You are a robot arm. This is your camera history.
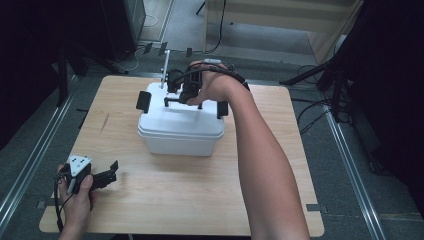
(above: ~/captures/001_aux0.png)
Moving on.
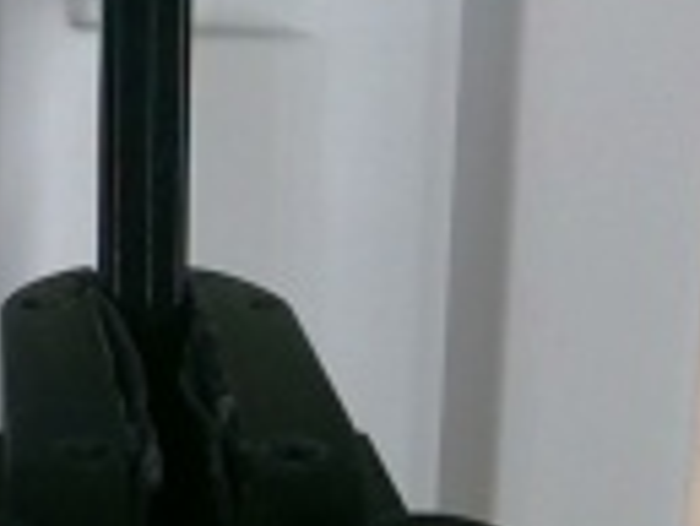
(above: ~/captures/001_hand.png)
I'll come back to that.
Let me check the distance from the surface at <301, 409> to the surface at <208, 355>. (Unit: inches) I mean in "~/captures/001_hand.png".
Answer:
0.4 inches.
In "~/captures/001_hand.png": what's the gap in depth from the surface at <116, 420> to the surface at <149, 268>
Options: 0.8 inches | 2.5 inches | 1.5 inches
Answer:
0.8 inches
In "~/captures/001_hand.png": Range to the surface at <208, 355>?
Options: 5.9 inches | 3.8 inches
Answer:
3.8 inches
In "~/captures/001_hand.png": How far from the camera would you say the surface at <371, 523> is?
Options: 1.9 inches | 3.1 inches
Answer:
3.1 inches
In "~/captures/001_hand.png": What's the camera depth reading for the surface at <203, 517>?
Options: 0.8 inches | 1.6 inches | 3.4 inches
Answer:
3.4 inches
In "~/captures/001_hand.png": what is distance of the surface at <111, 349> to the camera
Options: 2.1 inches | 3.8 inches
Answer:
3.8 inches
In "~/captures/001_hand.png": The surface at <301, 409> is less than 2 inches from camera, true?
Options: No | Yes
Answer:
No
